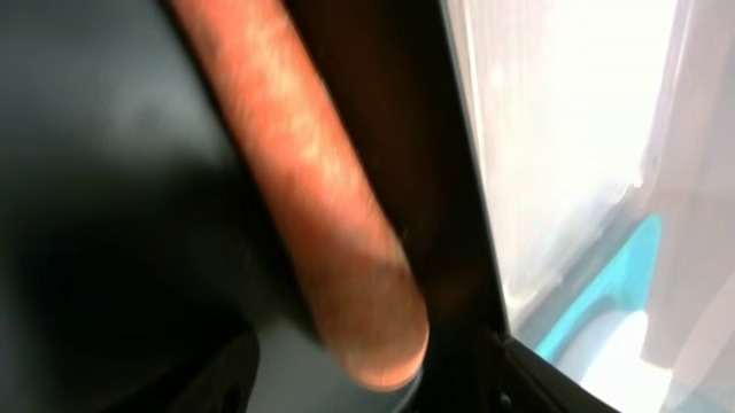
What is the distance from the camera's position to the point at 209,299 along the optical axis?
0.086 meters

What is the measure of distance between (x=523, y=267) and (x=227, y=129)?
0.506ft

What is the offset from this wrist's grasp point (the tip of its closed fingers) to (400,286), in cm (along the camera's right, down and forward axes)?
(0.8, -1.5, -0.6)

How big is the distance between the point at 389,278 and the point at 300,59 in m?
0.051

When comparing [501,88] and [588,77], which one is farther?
[588,77]

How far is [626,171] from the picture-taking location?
0.232 metres

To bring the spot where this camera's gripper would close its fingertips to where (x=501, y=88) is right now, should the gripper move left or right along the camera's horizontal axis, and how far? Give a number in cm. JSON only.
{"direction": "right", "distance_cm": 4.8}

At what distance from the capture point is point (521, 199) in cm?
16.3

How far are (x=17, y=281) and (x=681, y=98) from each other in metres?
0.301

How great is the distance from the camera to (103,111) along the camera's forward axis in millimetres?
65

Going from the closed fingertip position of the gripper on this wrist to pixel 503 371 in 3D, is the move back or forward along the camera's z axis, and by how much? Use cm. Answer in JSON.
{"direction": "back", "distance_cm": 1.8}

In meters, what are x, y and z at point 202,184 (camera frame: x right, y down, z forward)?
(-0.035, -0.005, 0.079)

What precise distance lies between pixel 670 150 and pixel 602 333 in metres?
0.136

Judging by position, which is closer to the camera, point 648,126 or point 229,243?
point 229,243

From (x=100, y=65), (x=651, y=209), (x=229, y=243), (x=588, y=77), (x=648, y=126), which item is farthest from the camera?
(x=651, y=209)

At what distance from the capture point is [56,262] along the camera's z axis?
6.7cm

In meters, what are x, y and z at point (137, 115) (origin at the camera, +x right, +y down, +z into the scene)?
(-0.043, -0.017, 0.068)

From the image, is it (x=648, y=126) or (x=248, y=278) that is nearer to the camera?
(x=248, y=278)

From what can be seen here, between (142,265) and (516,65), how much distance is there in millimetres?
132

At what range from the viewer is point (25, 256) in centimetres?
6.4

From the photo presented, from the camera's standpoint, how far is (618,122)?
7.99 inches

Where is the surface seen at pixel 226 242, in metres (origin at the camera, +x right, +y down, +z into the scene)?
(-0.032, 0.008, 0.085)

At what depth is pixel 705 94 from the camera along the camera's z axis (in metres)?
0.209

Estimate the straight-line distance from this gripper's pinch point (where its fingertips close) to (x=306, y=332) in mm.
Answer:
20

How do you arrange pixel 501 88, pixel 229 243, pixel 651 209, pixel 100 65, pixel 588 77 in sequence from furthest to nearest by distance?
pixel 651 209, pixel 588 77, pixel 501 88, pixel 229 243, pixel 100 65

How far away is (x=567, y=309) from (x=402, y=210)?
166mm

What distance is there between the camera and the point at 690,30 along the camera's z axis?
0.658 ft
